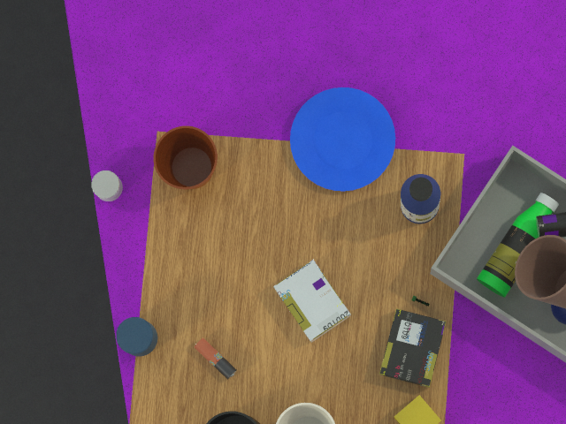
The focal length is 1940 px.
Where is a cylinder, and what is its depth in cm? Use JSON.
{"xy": [107, 185], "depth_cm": 268.9}
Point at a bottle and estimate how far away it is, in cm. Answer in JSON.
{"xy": [420, 199], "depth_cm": 254.0}
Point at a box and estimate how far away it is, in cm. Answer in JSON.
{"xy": [312, 300], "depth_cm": 265.4}
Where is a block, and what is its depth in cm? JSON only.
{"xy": [417, 413], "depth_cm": 260.8}
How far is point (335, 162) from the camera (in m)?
2.704
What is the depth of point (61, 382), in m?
3.512
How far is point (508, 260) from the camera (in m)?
2.626
